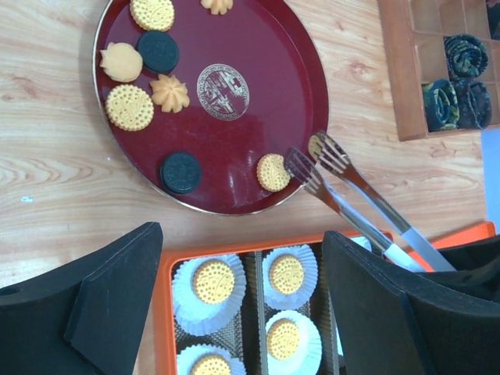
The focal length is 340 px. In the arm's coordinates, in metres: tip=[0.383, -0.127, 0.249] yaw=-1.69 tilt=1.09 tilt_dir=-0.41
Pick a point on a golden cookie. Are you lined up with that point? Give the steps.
Golden cookie: pixel (129, 105)
Going straight down, the gripper lands at: (134, 234)
Gap right in the picture ≈ -0.018 m
Gap up in the picture ≈ 0.131 m
Picture right, in the arm's axes = (cos(yaw), sin(yaw)) = (cos(-1.69), sin(-1.69)) = (-0.119, -0.993)
Picture up, in the arm's axes = (-sin(yaw), cos(yaw)) = (0.993, -0.119)
Move = gap right × picture right + gap up × picture up = -0.018 × (-0.119, -0.993) + 0.131 × (0.993, -0.119) = (0.132, 0.002) m
Target = tip + move = (0.383, -0.127) + (0.132, 0.002) = (0.515, -0.125) m
Distance to move = √(0.132² + 0.002²) = 0.132 m
Lined up (within 0.02 m)? 0.132 ≥ 0.02, so no
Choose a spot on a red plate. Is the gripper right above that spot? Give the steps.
Red plate: pixel (255, 113)
Going straight down, the gripper lands at: (134, 234)
Gap right in the picture ≈ 0.140 m
Gap up in the picture ≈ 0.156 m
Picture right, in the arm's axes = (cos(yaw), sin(yaw)) = (cos(-1.69), sin(-1.69)) = (-0.119, -0.993)
Picture up, in the arm's axes = (-sin(yaw), cos(yaw)) = (0.993, -0.119)
Move = gap right × picture right + gap up × picture up = 0.140 × (-0.119, -0.993) + 0.156 × (0.993, -0.119) = (0.138, -0.158) m
Target = tip + move = (0.383, -0.127) + (0.138, -0.158) = (0.521, -0.285) m
Distance to move = √(0.138² + (-0.158)²) = 0.210 m
Lined up (within 0.02 m)? 0.210 ≥ 0.02, so no
